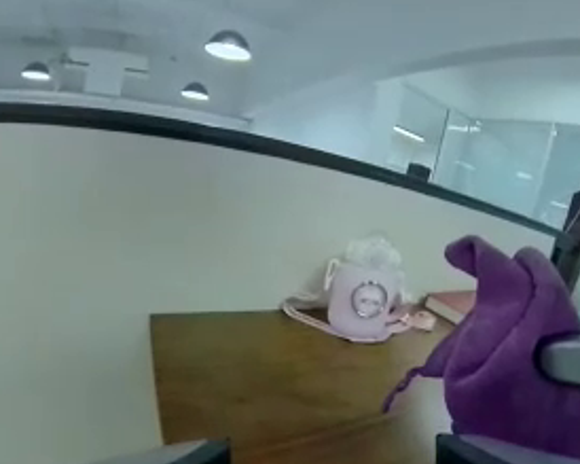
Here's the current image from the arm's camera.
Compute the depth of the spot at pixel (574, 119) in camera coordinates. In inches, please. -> 109.3 in
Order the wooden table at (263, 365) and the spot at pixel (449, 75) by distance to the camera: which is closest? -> the wooden table at (263, 365)
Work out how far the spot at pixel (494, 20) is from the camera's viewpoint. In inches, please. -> 73.6 in
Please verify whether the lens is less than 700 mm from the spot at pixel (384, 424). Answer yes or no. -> yes
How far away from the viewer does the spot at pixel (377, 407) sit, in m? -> 0.322 m
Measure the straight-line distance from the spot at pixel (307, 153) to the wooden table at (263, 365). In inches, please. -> 13.4 in
